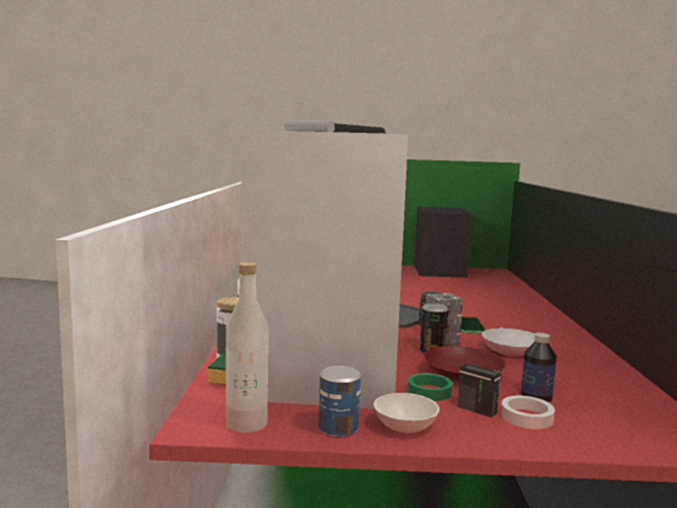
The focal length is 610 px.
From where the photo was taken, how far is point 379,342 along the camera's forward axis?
118.4 centimetres

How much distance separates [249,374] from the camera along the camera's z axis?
42.28 inches

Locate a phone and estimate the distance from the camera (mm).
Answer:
(471, 326), 1773 mm

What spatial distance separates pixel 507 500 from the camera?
7.548 feet

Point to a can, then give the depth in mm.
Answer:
(433, 327), 1507 mm

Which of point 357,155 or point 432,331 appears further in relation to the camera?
point 432,331

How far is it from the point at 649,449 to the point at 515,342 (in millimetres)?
562

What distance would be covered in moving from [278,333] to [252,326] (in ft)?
0.458

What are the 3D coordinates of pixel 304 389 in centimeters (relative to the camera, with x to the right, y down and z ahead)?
(-6.8, 27.1, 121.3)

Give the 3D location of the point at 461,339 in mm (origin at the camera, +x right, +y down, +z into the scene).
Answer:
(339, 234, 1673)

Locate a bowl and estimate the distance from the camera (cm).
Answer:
(510, 340), 163.3 cm

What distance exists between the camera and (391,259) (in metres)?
1.155

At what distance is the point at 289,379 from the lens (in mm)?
1212

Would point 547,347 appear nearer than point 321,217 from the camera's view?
No

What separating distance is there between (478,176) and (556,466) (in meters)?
1.761

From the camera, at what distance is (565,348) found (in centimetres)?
162.5

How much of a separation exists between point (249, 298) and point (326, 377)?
0.640ft

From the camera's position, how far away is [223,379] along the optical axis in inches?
51.21

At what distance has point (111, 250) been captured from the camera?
3.761 ft

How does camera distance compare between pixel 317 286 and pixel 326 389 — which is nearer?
pixel 326 389
